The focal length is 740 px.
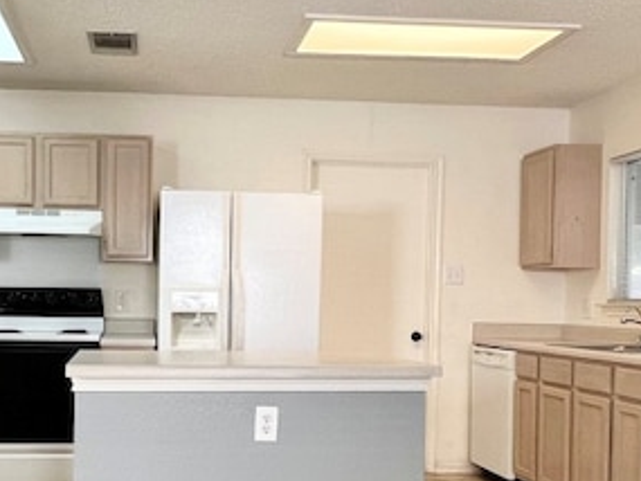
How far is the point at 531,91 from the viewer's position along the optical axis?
486 cm

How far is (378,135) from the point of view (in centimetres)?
506

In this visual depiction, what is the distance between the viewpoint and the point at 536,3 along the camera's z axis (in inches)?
137

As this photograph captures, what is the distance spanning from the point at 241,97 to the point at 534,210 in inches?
78.9

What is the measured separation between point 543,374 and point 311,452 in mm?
2096

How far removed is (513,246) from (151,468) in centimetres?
343

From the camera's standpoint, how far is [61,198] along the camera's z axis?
425cm

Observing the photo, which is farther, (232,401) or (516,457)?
(516,457)

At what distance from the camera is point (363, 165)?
5.06 meters

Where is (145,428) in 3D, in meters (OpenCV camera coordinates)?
(-0.59, 0.64, 2.41)

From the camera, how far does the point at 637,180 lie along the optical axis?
4.80 m

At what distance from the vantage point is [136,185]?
436 centimetres

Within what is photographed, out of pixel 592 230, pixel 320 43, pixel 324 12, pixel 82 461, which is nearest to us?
pixel 82 461

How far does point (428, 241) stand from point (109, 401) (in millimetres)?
3107

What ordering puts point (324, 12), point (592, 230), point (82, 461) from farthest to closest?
point (592, 230), point (324, 12), point (82, 461)

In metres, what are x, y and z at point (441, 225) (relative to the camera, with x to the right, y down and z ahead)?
(0.77, -0.08, 5.10)

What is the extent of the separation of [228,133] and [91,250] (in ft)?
3.79

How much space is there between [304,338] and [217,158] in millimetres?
1393

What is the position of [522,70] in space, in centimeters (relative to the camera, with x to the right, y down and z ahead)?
(108, -91, 443)

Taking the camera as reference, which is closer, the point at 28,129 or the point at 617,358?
the point at 617,358

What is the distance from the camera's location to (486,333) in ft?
16.7

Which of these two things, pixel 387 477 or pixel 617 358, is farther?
pixel 617 358

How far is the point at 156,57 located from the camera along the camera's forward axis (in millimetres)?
4052
